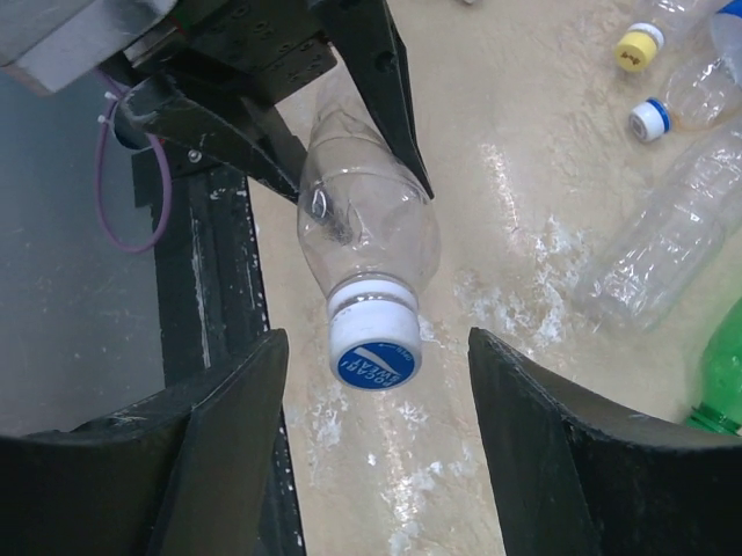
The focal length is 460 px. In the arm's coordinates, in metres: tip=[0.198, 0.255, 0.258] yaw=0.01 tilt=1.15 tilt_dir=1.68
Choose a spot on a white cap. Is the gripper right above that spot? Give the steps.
White cap: at (375, 333)
Going straight down, the gripper lands at: (375, 339)
Gap right in the image ≈ 0.003 m
Gap up in the image ≈ 0.000 m
Image right, in the arm's axes = (cos(yaw), sin(yaw)) = (cos(0.01), sin(0.01)) = (1.000, 0.010)
Image up, in the arm's axes = (-sin(yaw), cos(yaw)) = (-0.010, 1.000)
Move = gap right · image right + gap up · image up = 0.003 · (1.000, 0.010) + 0.000 · (-0.010, 1.000) = (0.003, 0.000) m
New position = tip + move = (0.198, 0.255) + (0.003, 0.000) = (0.201, 0.255) m
Length of the move = √(0.003² + 0.000²) = 0.003 m
Lined up (within 0.02 m)? 0.003 < 0.02, so yes
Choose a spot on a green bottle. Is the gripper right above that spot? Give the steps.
Green bottle: at (717, 414)
Going straight down, the gripper lands at: (375, 339)
Gap right in the image ≈ 0.186 m
Gap up in the image ≈ -0.028 m
Image right, in the arm's axes = (cos(yaw), sin(yaw)) = (cos(0.01), sin(0.01)) = (1.000, 0.010)
Image up, in the arm's axes = (-sin(yaw), cos(yaw)) = (-0.010, 1.000)
Move = gap right · image right + gap up · image up = 0.186 · (1.000, 0.010) + (-0.028) · (-0.010, 1.000) = (0.186, -0.026) m
New position = tip + move = (0.198, 0.255) + (0.186, -0.026) = (0.384, 0.229) m
Length of the move = √(0.186² + (-0.026)²) = 0.188 m
Lined up (within 0.02 m)? 0.188 ≥ 0.02, so no
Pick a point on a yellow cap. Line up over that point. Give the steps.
Yellow cap: at (638, 49)
Going straight down, the gripper lands at: (375, 339)
Gap right in the image ≈ 0.166 m
Gap up in the image ≈ 0.247 m
Image right, in the arm's axes = (cos(yaw), sin(yaw)) = (cos(0.01), sin(0.01)) = (1.000, 0.010)
Image up, in the arm's axes = (-sin(yaw), cos(yaw)) = (-0.010, 1.000)
Move = gap right · image right + gap up · image up = 0.166 · (1.000, 0.010) + 0.247 · (-0.010, 1.000) = (0.164, 0.249) m
New position = tip + move = (0.198, 0.255) + (0.164, 0.249) = (0.362, 0.504) m
Length of the move = √(0.164² + 0.249²) = 0.298 m
Lined up to begin with (within 0.02 m)? 0.298 ≥ 0.02, so no
